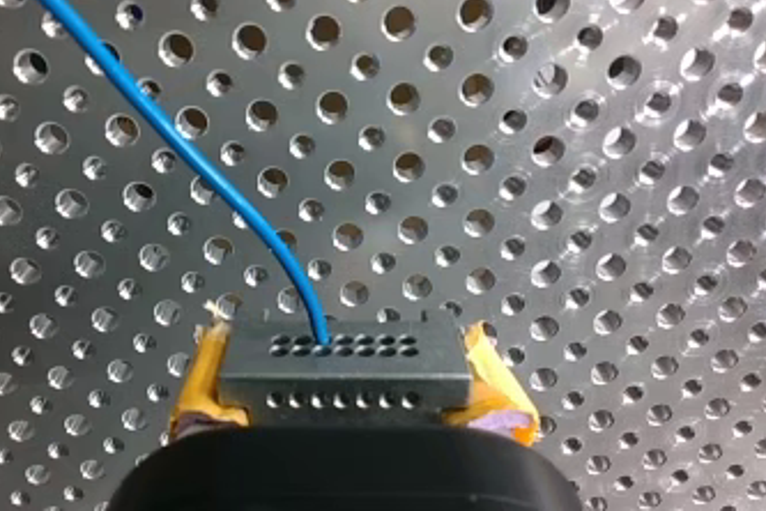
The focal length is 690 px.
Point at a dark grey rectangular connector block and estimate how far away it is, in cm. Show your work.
Location: (389, 376)
Edge pixels: (221, 375), (467, 371)
Span in pixels = sqrt((467 - 221)**2 + (375 - 371)**2) = 246 px
Actual span ~ 4.0 cm
Distance from the camera = focal length * actual span / span in pixels = 690 * 4.0 / 246 = 11.2 cm
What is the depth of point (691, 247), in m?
0.215
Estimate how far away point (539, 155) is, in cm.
20.6
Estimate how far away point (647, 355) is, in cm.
23.2
